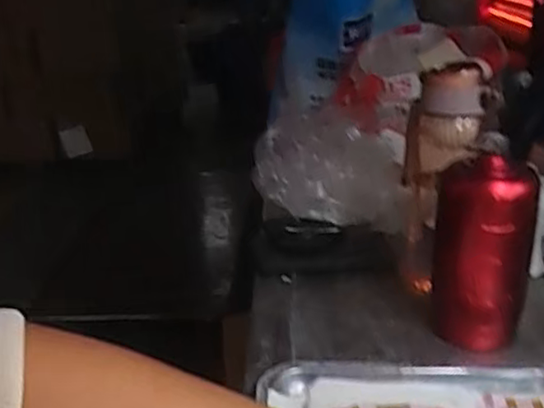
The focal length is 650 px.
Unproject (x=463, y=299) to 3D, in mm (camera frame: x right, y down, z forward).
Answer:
(171, 86, 587)

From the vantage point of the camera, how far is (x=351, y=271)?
0.732 meters

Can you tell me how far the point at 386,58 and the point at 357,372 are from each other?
66.1 centimetres

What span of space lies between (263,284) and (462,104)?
270 mm

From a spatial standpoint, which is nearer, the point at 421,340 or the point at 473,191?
the point at 473,191

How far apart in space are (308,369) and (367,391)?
0.167 feet

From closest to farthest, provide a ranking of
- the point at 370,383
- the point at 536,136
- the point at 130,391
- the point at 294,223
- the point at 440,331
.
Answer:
1. the point at 130,391
2. the point at 370,383
3. the point at 440,331
4. the point at 294,223
5. the point at 536,136

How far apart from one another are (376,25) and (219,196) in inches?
56.41

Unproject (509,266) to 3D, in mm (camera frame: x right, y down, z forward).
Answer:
(203, 54, 563)

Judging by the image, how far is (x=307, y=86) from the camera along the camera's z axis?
1206 mm

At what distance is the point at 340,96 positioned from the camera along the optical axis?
1.050 metres

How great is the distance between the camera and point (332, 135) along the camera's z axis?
0.863m

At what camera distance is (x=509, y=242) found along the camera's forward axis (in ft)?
1.810

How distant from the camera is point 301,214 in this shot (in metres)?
0.849

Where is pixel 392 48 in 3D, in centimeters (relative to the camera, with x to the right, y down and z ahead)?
(19.5, -25.2, 105.9)

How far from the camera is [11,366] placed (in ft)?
1.049

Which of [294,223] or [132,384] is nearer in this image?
[132,384]

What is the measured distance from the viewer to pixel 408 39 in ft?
3.486

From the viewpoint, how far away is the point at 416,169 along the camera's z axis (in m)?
0.690

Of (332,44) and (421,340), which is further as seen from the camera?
(332,44)

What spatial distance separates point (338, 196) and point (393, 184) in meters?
0.074

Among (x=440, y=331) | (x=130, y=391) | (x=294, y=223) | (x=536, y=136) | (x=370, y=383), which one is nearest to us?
(x=130, y=391)

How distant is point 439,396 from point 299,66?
778mm
